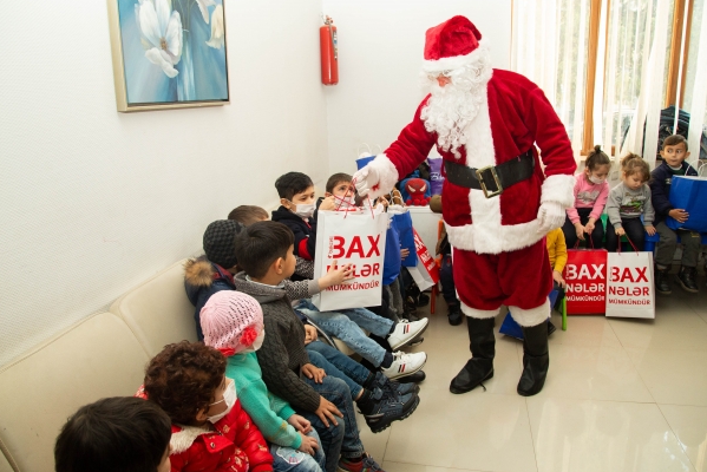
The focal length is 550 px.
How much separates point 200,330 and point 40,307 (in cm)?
54

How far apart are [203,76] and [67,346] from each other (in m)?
1.40

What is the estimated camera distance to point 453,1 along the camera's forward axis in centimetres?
434

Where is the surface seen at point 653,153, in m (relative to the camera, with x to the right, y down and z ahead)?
(2.16, -0.59, 4.05)

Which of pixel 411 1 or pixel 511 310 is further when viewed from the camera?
pixel 411 1

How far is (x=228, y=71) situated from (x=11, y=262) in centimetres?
156

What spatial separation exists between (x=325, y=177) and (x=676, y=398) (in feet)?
9.74

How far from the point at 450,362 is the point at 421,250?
2.30ft

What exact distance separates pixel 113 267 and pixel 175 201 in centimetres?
47

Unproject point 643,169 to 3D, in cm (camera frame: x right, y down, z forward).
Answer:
(181, -42, 349)

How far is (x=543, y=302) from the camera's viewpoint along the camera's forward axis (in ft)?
8.26

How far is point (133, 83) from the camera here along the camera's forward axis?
1.97 meters

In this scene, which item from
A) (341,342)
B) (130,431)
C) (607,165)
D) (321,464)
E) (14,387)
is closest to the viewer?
(130,431)

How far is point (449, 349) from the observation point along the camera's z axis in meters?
3.05

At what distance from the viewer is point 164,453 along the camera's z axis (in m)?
1.08

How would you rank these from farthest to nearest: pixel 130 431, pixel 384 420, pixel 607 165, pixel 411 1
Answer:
pixel 411 1
pixel 607 165
pixel 384 420
pixel 130 431

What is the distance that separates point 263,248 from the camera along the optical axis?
1795 mm

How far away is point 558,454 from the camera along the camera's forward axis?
7.07 feet

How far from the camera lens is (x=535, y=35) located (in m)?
4.25

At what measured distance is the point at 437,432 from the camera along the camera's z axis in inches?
91.3

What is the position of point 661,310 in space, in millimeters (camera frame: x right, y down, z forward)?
(1906, 464, 3483)

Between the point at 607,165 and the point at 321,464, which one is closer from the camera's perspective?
the point at 321,464

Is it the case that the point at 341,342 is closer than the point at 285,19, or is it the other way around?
the point at 341,342
